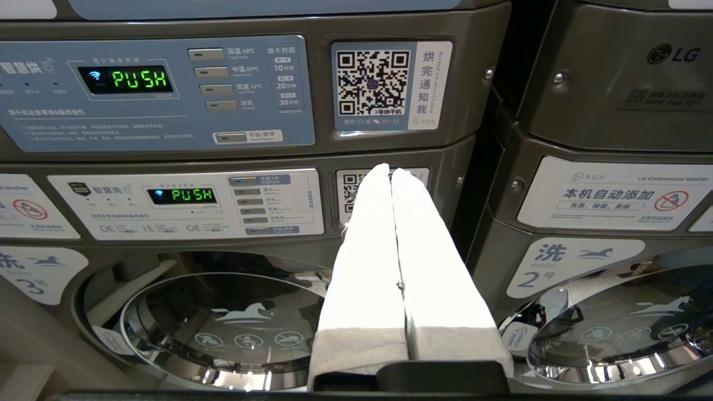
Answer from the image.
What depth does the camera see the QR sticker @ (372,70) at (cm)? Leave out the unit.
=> 30.9
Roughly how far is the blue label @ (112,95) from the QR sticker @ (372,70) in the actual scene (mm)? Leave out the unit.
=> 219
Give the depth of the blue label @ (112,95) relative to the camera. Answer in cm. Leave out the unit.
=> 30.7
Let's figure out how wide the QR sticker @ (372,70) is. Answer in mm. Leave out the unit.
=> 60
